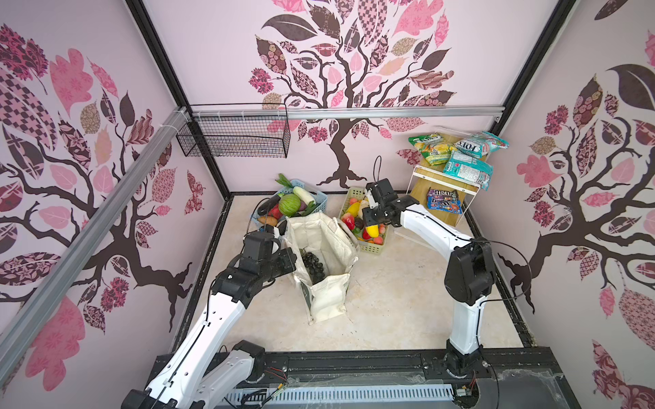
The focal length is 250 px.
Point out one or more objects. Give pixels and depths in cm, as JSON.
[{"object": "dark purple eggplant", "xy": [263, 210], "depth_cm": 104.6}, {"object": "yellow banana", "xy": [353, 209], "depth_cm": 110.3}, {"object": "green cabbage", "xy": [289, 203], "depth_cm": 103.7}, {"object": "white daikon radish", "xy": [307, 197], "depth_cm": 114.4}]
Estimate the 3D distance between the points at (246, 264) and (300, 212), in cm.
52.9
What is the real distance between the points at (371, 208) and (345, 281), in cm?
26.9
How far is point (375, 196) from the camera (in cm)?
76.0
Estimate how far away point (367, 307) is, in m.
0.877
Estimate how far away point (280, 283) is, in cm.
93.7
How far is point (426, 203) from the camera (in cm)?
95.3
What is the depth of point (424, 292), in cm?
91.2
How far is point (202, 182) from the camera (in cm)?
104.3
